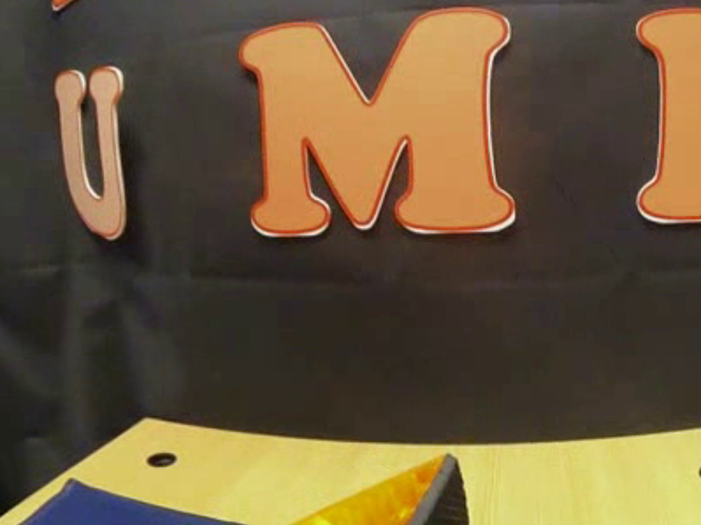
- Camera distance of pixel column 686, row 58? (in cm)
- 54 centimetres
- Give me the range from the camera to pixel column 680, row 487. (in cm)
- 58 centimetres
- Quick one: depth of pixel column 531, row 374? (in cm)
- 74 centimetres
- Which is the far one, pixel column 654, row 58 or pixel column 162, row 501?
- pixel column 162, row 501
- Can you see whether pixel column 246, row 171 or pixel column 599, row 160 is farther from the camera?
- pixel column 246, row 171
